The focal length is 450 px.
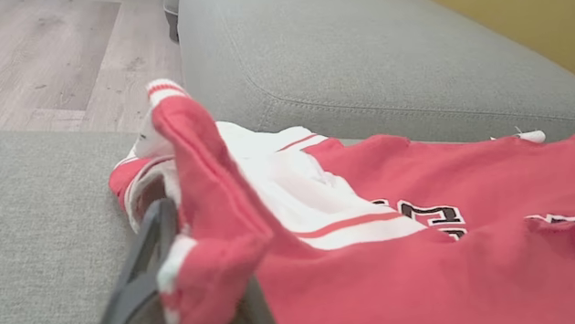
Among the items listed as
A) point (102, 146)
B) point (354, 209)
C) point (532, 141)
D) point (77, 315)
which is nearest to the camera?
point (77, 315)

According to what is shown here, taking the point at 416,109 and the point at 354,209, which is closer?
the point at 354,209

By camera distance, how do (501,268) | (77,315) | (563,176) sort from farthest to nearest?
(563,176), (501,268), (77,315)

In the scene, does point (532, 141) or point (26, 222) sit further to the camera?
point (532, 141)

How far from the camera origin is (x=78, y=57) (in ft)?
4.546

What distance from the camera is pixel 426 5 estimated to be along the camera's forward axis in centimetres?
100.7

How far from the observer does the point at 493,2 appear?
1036 mm

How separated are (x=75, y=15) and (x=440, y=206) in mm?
1888

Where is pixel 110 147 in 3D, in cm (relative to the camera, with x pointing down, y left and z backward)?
(-1.1, 12.7, -30.8)

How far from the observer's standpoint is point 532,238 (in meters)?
0.245

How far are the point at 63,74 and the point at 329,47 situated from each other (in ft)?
3.151

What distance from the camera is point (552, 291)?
20.8cm

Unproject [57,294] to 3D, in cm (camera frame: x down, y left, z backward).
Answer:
(5.7, 9.8, -17.4)

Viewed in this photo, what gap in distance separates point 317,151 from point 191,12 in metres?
0.846

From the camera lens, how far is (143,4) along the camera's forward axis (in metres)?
2.076

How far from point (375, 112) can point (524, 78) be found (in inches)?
9.73

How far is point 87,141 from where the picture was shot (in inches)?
12.18

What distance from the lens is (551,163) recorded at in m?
0.365

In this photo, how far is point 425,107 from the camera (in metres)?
0.581

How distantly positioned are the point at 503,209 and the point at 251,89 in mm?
341

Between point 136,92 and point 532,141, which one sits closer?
point 532,141

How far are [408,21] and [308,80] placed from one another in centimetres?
32.3

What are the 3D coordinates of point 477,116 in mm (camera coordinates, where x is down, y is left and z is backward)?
(-54, -224, -601)
